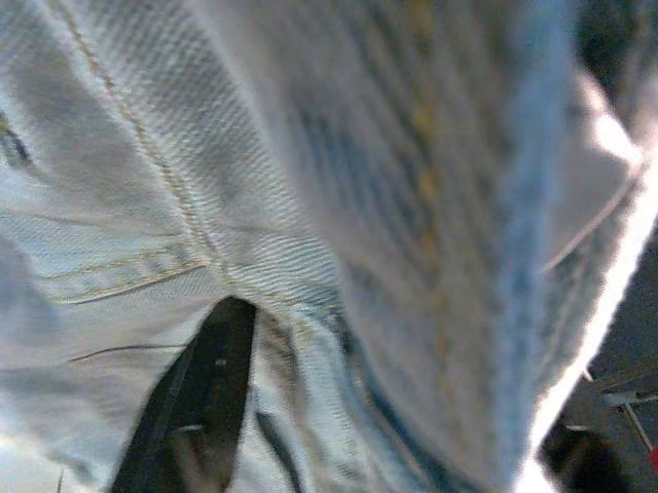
<question>Could you work out the distance between the point at column 205, row 321 and the point at column 245, row 267? Answer in metres.</question>
<answer>0.015m</answer>
<question>Could you work out the distance between the point at column 202, row 406 and the point at column 200, row 417? Answer in metres.</question>
<answer>0.002m</answer>
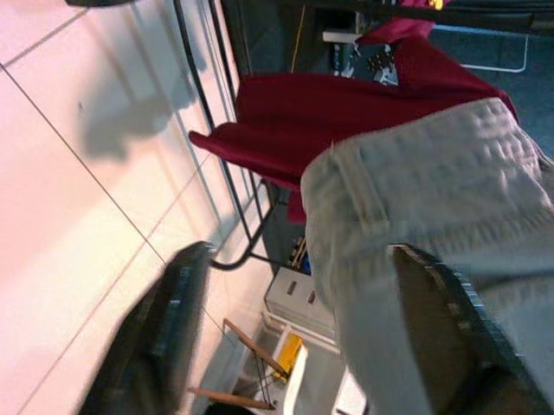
<question>Could you work out the distance between the point at column 148, row 160 and the point at column 438, row 322?
A) 0.995m B) 0.465m</question>
<answer>A) 0.995m</answer>
<question>Could you work out the distance between the point at column 400, row 261 and the point at column 525, row 383?
A) 0.049m B) 0.025m</question>
<answer>A) 0.049m</answer>
